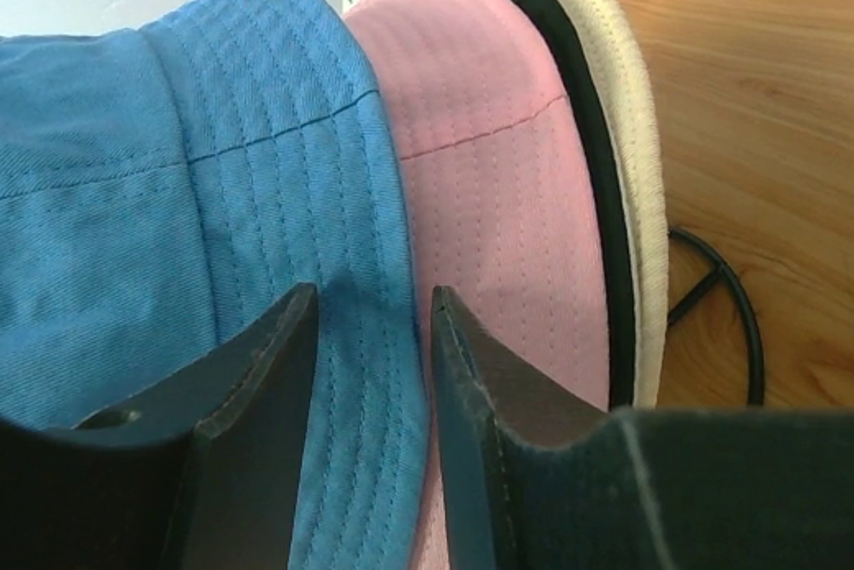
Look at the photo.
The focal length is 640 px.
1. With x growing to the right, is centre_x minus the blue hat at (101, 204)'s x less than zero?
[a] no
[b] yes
a
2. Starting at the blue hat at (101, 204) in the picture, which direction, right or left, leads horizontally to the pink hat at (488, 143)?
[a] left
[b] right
b
